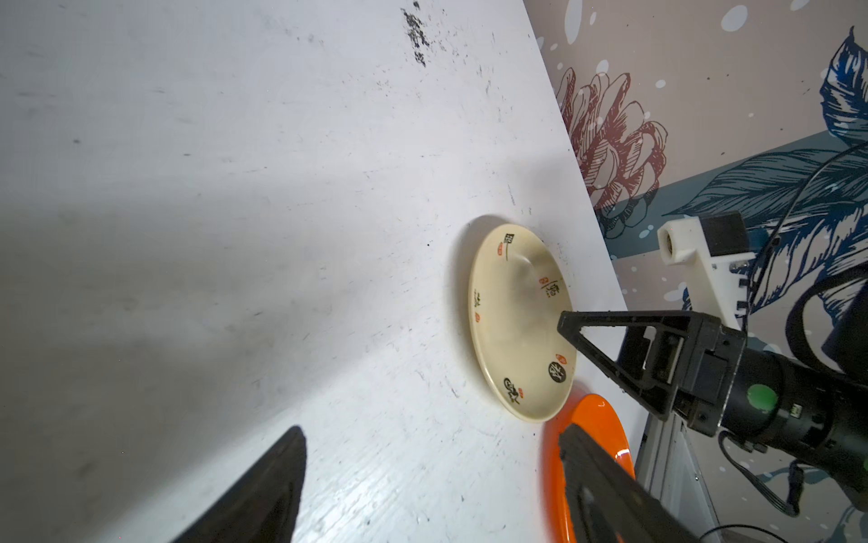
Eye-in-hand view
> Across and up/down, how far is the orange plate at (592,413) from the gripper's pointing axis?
Right by 15.3 centimeters, down by 16.2 centimeters.
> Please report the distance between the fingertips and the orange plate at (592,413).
26.2 centimeters.
